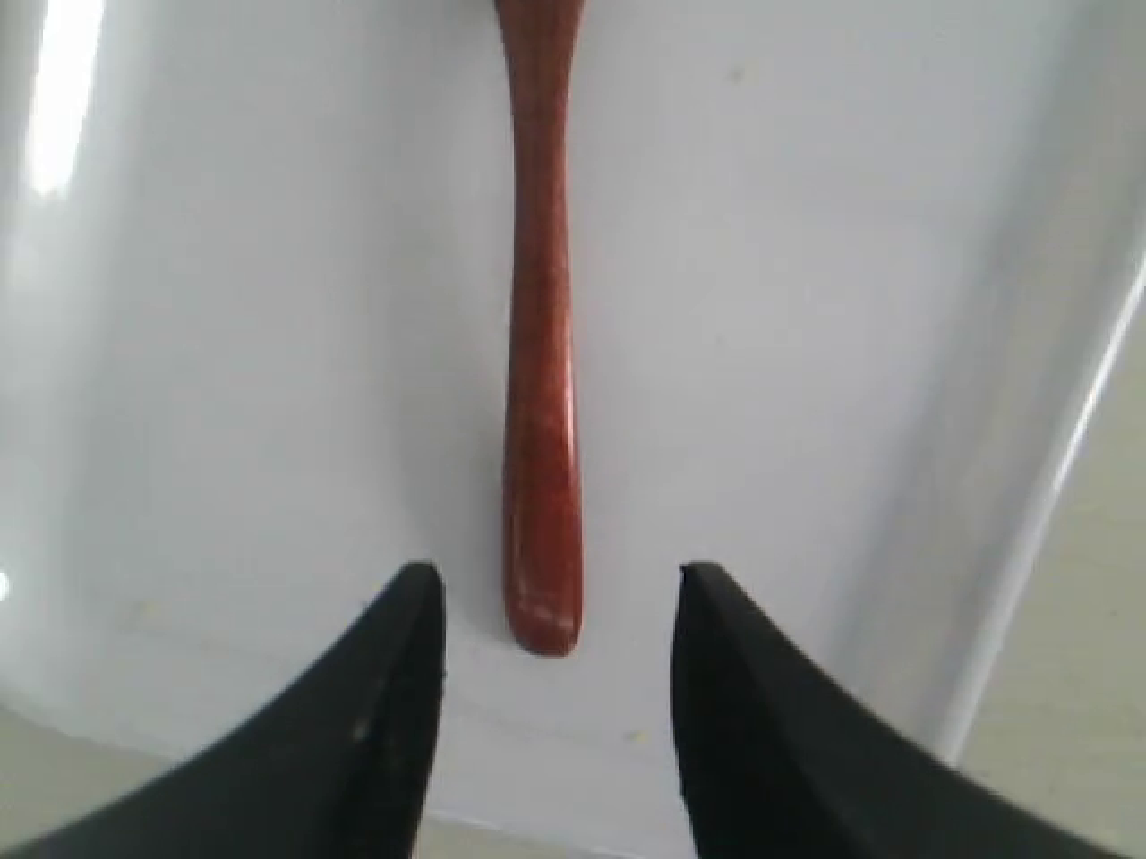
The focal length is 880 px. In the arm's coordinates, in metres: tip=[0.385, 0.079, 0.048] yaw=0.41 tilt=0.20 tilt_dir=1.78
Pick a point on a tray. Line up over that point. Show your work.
Tray: at (271, 358)
Where the gripper would land: (552, 517)
Gap right in the image: about -0.053 m
Gap up in the image: about 0.029 m
Image right, in the arm's axes = (cos(yaw), sin(yaw)) = (cos(0.41), sin(0.41)) = (0.917, 0.399)
Image up, in the arm's axes = (-sin(yaw), cos(yaw)) = (-0.399, 0.917)
Move = gap right * image right + gap up * image up = -0.053 * (0.917, 0.399) + 0.029 * (-0.399, 0.917) = (-0.060, 0.005) m
Goal = tip + move = (0.385, 0.079) + (-0.060, 0.005) = (0.325, 0.084) m
Length of the move = sqrt((-0.060)^2 + 0.005^2) = 0.060 m
Already lined up (within 0.02 m)? 0.060 >= 0.02, so no
